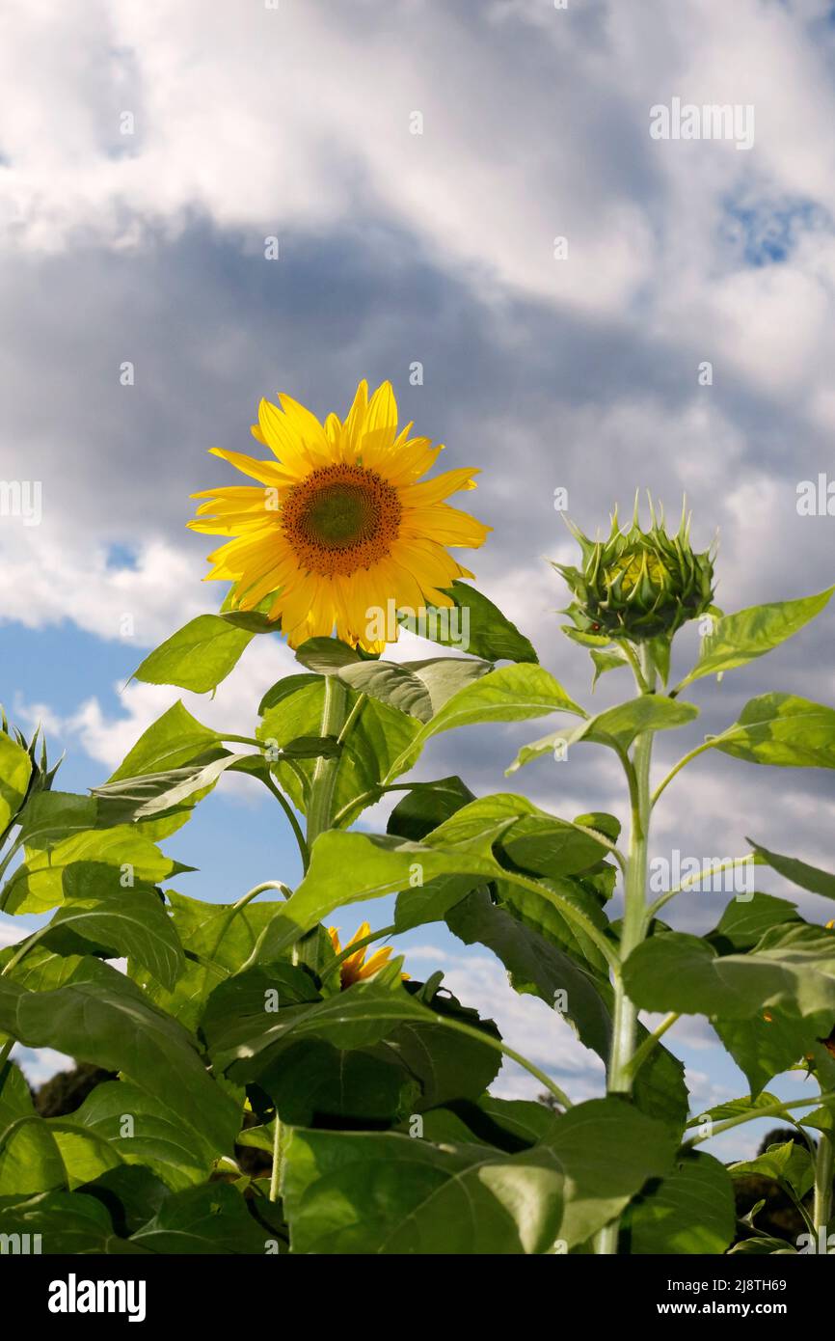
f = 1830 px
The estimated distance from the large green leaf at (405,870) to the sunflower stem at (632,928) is 0.16 m.
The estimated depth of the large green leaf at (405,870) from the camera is 1.15 m.
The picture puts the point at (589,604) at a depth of 1.27 m.
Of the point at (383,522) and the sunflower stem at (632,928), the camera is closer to the sunflower stem at (632,928).
